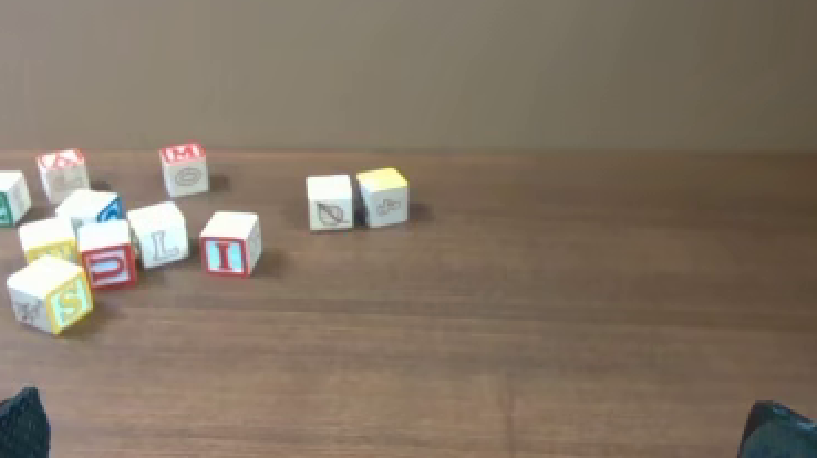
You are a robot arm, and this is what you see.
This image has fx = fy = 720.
Along the image's vertical axis, the lettered cube @ [49, 288] is displaced from the plain-faced cube @ [182, 160] in this direction: down.
The displacement taking the lettered cube @ [49, 288] to the cream cube @ [158, 220], expressed in the camera's left/right, up/down and forward/back, is 4 cm to the right, 3 cm up and 7 cm forward.
Moving the plain-faced cube @ [182, 160] over to the lettered cube @ [49, 288] requires a horizontal shift in the frame to the left.
